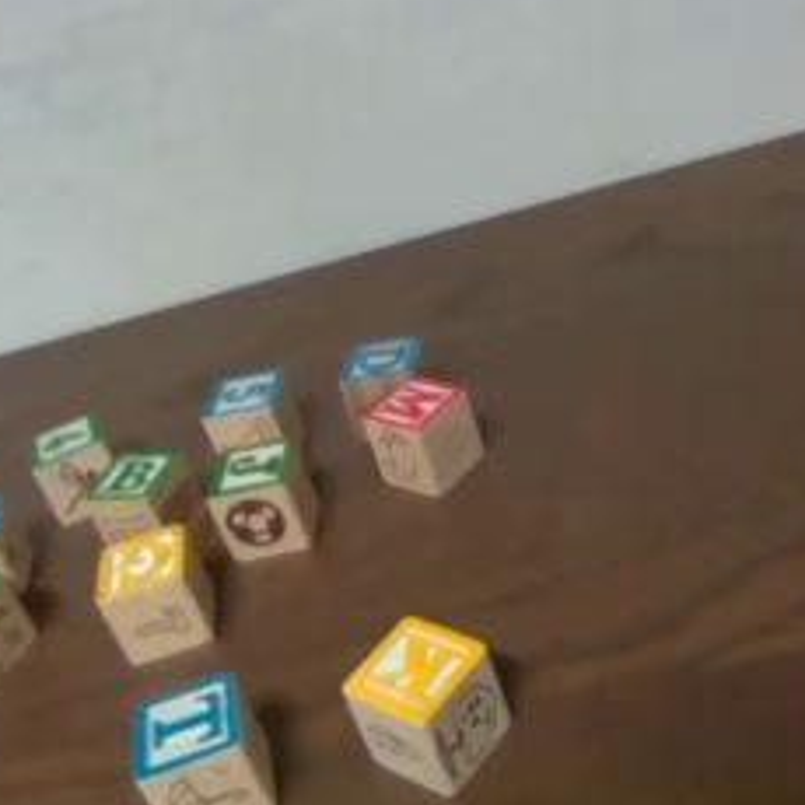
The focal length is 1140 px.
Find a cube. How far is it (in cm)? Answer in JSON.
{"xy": [425, 691], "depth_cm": 29.4}
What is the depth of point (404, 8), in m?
0.562
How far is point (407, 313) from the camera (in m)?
0.548
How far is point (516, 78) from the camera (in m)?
0.583
